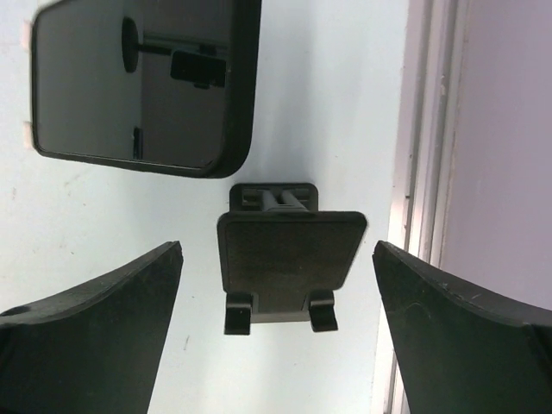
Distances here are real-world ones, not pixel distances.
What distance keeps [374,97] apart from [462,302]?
223 millimetres

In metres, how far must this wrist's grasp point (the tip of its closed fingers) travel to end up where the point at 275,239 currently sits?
0.011

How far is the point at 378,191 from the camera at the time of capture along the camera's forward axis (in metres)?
0.280

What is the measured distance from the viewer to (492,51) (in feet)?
0.882

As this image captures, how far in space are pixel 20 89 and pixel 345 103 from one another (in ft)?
0.803

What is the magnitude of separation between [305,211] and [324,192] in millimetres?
122

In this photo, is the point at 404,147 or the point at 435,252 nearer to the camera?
the point at 404,147

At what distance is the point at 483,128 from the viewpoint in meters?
0.284

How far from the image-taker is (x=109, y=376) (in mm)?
88

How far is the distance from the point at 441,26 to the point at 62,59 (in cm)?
28.9

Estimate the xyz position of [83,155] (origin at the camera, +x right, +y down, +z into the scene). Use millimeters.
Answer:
(-90, -25, 153)

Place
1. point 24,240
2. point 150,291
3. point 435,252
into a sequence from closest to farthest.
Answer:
point 150,291
point 24,240
point 435,252

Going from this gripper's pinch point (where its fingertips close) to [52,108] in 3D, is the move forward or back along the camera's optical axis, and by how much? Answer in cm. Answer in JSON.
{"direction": "forward", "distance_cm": 2.0}

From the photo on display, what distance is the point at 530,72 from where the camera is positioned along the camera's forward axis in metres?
0.235

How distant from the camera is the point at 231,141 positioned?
0.102m

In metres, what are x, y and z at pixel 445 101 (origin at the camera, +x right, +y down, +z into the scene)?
(0.154, -0.101, 0.311)

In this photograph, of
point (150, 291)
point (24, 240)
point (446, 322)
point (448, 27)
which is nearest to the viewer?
point (446, 322)

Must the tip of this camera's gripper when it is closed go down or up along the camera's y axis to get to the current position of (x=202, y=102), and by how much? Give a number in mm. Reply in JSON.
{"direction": "up", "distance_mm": 50}

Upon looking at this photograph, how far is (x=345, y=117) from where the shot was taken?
27.1 cm

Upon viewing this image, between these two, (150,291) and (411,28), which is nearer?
(150,291)

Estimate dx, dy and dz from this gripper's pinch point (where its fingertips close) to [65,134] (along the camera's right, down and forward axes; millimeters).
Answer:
(-103, -53, 13)

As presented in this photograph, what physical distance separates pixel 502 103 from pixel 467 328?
0.253 m

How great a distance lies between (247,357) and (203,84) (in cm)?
24.6

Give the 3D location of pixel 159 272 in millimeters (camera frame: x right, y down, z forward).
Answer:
(-44, 23, 123)

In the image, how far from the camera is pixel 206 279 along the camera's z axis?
0.904 ft

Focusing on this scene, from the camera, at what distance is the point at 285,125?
0.875 ft

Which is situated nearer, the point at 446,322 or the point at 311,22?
the point at 446,322
